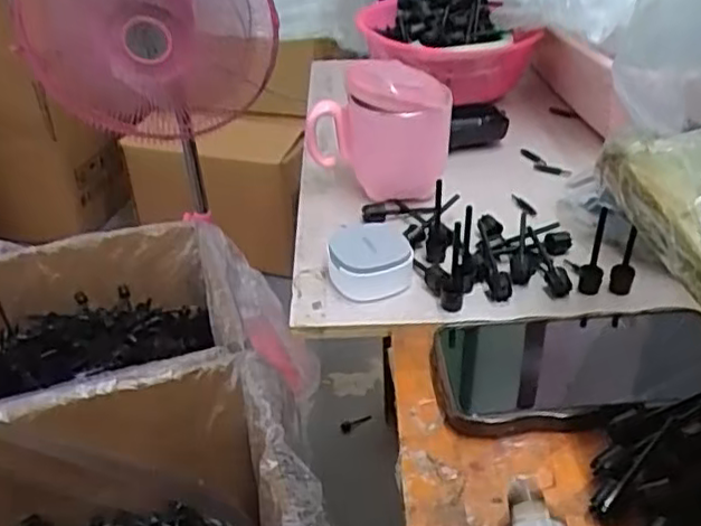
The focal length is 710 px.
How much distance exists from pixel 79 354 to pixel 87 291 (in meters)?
0.112

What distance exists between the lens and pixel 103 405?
0.785 meters

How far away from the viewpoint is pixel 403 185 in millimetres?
643

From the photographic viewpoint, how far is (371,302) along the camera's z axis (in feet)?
1.533

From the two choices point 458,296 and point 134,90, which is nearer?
point 458,296

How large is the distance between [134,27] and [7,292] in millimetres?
424

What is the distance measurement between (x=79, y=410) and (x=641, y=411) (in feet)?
2.024

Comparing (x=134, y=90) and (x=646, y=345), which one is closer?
(x=646, y=345)

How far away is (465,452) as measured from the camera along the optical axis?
363 mm

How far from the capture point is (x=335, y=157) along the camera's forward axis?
569 millimetres

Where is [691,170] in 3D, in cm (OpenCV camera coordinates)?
(14.5, -3.9, 29.6)

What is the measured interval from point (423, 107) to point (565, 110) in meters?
0.234

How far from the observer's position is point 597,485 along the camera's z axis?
332 millimetres

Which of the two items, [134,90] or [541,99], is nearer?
[541,99]

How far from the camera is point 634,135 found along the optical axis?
1.097ft

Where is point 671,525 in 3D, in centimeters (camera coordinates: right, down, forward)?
(14.2, 11.6, 30.9)

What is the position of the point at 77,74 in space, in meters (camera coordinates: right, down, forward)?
(-0.384, -0.266, 1.011)

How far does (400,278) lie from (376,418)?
2.941 ft

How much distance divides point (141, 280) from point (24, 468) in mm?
358

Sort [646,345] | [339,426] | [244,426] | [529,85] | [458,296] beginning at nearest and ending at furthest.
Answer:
[458,296] < [646,345] < [529,85] < [244,426] < [339,426]

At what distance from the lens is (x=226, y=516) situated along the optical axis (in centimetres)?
87.8

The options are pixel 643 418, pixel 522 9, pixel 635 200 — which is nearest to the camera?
pixel 635 200

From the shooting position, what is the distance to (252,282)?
1.125m
